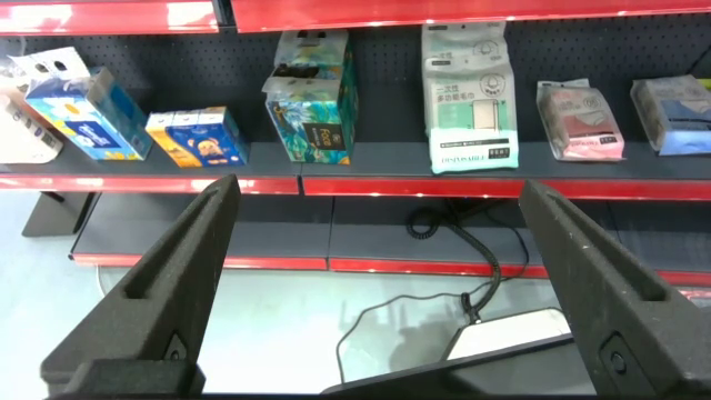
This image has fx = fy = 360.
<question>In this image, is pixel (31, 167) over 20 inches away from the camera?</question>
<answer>Yes.</answer>
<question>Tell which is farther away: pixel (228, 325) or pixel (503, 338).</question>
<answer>Pixel (228, 325).</answer>
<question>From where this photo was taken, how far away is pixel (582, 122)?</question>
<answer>About 29.2 inches.</answer>
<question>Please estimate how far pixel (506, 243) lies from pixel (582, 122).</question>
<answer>About 17.0 inches.</answer>
